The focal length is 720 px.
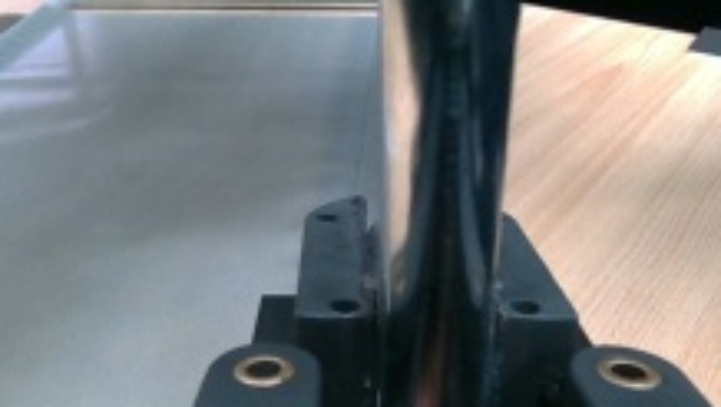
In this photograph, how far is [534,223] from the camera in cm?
28.9

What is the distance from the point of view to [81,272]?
26.0 centimetres

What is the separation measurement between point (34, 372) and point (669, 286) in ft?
0.704

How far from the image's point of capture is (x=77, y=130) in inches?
14.10

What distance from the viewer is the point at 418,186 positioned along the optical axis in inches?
2.52

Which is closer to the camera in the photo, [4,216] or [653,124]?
[4,216]

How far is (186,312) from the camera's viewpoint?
242mm

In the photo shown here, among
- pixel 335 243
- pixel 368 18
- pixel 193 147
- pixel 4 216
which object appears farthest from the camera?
pixel 368 18

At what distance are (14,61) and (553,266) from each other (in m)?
0.354

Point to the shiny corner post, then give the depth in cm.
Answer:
(444, 21), 5.8 cm

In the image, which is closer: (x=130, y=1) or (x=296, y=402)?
(x=296, y=402)

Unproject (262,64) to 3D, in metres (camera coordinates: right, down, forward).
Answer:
(-0.059, -0.084, 0.435)

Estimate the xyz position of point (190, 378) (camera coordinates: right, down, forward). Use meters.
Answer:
(-0.052, 0.054, 0.216)

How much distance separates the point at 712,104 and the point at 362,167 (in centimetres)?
20.0

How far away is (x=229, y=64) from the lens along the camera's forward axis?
1.427 ft

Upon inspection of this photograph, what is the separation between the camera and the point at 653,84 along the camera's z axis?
413 millimetres

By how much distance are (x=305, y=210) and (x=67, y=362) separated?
0.114 m

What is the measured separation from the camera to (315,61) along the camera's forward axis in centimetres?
44.2
